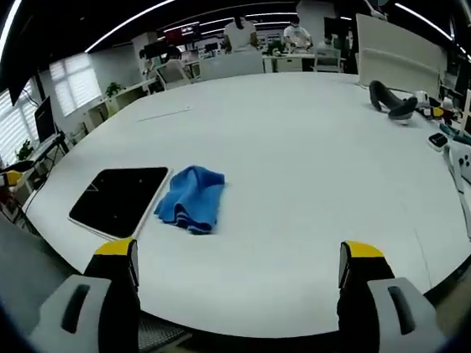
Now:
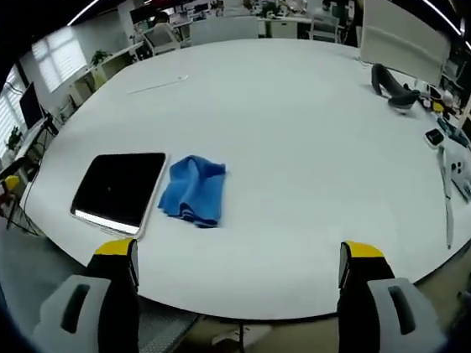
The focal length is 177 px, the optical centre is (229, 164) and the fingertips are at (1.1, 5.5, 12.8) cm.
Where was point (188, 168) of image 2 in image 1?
[187, 178]
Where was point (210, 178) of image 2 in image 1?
[208, 187]
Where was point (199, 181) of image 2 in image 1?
[197, 188]
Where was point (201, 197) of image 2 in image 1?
[198, 201]
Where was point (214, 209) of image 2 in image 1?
[210, 213]
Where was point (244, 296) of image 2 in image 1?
[239, 310]
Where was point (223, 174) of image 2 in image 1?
[222, 185]
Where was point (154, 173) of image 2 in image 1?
[155, 184]
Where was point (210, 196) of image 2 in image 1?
[207, 202]
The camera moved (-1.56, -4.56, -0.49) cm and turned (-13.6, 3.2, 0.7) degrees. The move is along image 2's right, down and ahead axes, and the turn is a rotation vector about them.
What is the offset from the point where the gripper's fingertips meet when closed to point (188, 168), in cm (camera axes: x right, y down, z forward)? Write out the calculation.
Match in image 1: (187, 178)
Lens distortion: small
Without the rotation = (187, 178) rotated by (13.6, -3.2, -0.7) degrees = (176, 136)
Disparity in y = 136 - 168 = -32 px
Pixels from centre = 136 - 164 = -28 px
Depth = (focal length · move down - pixels from centre · move ahead) / disparity = (177 · (-4.56) - (-28) · (-0.49)) / (-32) = (-807.12 - 13.72) / (-32) = -820.84 / (-32) = 25.7 cm
Right of the camera ≈ -6.2 cm
Down from the camera ≈ 0.6 cm
Offset = (right, down, depth) - fingertips = (-6.2, 0.6, 25.7) - (1.1, 5.5, 12.8) = (-7.3, -4.9, 12.9) cm
Would closing now pinch that exact spot? no
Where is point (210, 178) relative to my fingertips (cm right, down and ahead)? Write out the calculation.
Match in image 1: (208, 187)
Lens distortion: small
Without the rotation = (208, 187) rotated by (13.6, -3.2, -0.7) degrees = (198, 145)
Disparity in y = 145 - 178 = -33 px
Pixels from centre = 145 - 164 = -19 px
Depth = (focal length · move down - pixels from centre · move ahead) / disparity = (177 · (-4.56) - (-19) · (-0.49)) / (-33) = (-807.12 - 9.31) / (-33) = -816.43 / (-33) = 24.7 cm
Right of the camera ≈ -2.8 cm
Down from the camera ≈ 1.9 cm
Offset = (right, down, depth) - fingertips = (-2.8, 1.9, 24.7) - (1.1, 5.5, 12.8) = (-3.9, -3.6, 11.9) cm
Would closing now pinch that exact spot? no
